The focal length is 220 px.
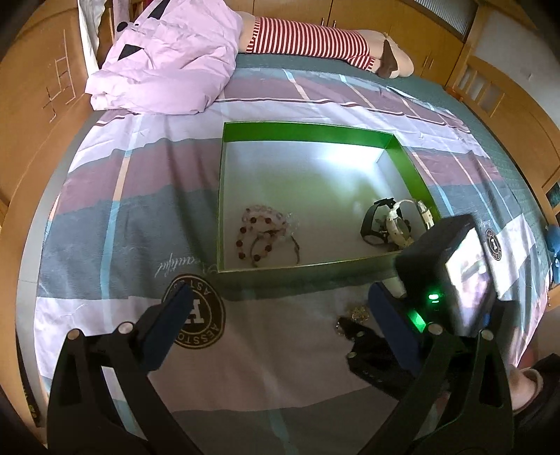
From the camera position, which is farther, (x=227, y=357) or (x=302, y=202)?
(x=302, y=202)

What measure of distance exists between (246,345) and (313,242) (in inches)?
5.82

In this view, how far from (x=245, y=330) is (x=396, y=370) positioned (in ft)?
0.51

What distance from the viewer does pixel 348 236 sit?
28.1cm

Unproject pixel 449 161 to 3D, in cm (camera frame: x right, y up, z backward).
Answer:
(46.7, 17.0, -43.8)

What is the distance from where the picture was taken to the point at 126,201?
26.7cm

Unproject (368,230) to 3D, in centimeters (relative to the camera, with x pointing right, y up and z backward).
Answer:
(11.2, -1.0, -25.9)

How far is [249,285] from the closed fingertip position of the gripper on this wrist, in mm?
105

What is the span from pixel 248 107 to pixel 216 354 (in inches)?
17.85

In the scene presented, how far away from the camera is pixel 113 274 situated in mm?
209

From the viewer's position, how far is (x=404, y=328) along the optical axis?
72 millimetres

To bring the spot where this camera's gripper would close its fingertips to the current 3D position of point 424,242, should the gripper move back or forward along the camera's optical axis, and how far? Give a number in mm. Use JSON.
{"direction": "back", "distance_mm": 35}

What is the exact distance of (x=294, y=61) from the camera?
63.5 cm

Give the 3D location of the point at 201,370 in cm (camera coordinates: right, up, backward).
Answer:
(-8.2, -15.5, -17.6)

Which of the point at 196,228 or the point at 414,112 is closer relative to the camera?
the point at 196,228

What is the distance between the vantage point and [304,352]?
20.0 cm

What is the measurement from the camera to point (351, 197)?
317mm

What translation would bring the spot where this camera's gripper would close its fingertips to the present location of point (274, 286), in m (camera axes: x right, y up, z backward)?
(-0.005, -0.035, -0.101)

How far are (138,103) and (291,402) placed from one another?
548mm

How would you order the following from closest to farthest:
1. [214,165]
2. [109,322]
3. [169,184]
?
[109,322] → [169,184] → [214,165]

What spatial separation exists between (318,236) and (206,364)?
0.676 feet

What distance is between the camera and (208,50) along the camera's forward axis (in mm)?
381

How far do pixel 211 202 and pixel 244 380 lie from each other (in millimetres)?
226

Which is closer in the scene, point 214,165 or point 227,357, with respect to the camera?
point 227,357

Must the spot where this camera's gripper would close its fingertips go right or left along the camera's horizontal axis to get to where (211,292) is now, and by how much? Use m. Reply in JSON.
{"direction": "left", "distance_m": 0.075}

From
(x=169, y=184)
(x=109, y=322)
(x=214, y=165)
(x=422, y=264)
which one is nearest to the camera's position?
(x=422, y=264)

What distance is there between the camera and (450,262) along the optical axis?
8.0cm
